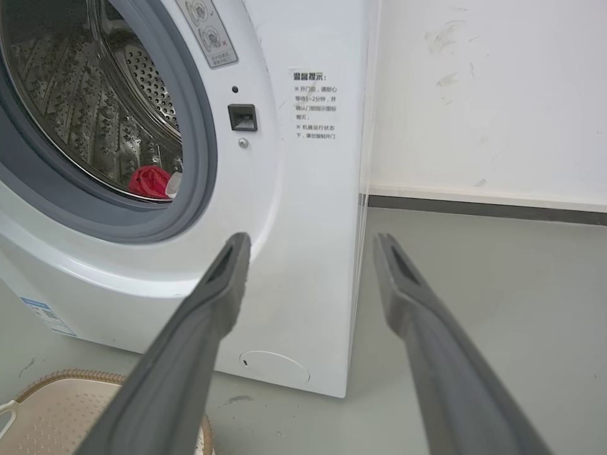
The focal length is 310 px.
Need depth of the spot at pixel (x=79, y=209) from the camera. About 41.3 centimeters from the camera.
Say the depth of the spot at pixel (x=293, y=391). 55.3 centimeters or so.
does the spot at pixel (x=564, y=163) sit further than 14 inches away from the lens Yes
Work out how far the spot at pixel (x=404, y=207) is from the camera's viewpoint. Approximately 94.2 centimeters.
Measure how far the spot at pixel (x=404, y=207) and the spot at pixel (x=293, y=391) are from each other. They're about 61.7 centimeters apart.
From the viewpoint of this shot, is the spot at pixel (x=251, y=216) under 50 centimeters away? Yes
